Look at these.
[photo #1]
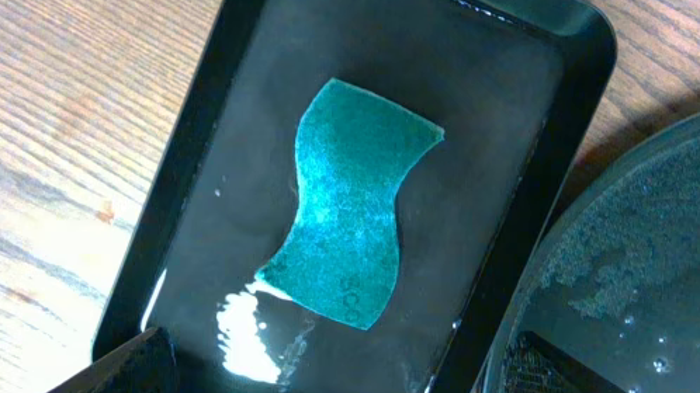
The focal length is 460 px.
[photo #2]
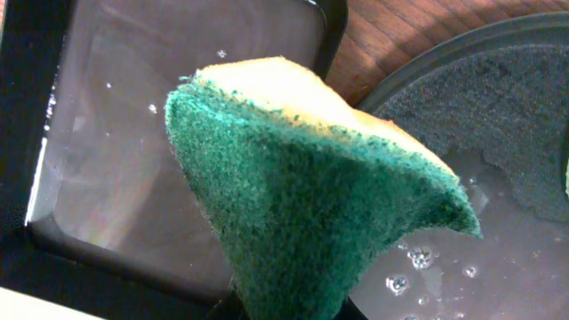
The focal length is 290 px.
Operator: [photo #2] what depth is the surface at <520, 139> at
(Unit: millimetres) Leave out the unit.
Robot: 217
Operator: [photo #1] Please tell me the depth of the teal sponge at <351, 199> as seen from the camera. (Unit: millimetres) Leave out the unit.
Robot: 237
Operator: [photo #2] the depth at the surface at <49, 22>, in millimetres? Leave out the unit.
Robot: 190
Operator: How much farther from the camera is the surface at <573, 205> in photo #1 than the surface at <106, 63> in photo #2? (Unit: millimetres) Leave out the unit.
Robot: 42
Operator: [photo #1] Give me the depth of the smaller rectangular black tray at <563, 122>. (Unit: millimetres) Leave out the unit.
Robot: 249
